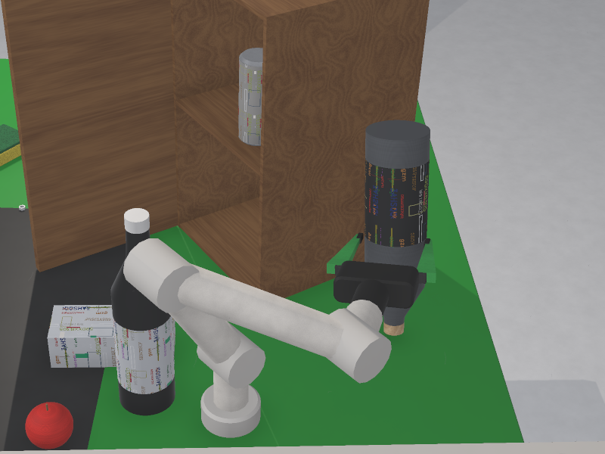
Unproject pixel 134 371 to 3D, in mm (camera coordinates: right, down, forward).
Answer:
(-217, 187, 1356)

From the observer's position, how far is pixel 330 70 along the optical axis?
4.683ft

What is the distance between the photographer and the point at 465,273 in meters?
1.69

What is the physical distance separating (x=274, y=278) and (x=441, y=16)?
313.4cm

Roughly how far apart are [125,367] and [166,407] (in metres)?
0.09

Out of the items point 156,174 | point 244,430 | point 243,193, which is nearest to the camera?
point 244,430

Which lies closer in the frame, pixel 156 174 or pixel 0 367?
pixel 0 367

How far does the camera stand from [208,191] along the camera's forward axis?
1.75m

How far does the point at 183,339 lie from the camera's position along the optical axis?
1529mm

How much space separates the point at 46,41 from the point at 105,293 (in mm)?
397

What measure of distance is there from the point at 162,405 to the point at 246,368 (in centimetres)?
15.7

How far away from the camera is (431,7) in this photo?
4553mm

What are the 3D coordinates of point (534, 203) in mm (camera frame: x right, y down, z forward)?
(739, -76, 3337)

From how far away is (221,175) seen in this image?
174.9 cm

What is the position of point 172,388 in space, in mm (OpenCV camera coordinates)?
(-175, 218, 1411)

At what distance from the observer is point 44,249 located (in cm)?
161.9

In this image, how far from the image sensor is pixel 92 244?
5.479ft

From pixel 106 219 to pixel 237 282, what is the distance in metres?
0.54

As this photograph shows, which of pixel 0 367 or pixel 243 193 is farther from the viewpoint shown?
pixel 243 193

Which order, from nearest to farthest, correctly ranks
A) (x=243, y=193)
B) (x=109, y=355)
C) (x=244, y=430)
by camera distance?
(x=244, y=430)
(x=109, y=355)
(x=243, y=193)

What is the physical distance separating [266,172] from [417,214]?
21.6 centimetres

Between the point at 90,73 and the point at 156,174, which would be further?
the point at 156,174

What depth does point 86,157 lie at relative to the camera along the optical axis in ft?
5.17
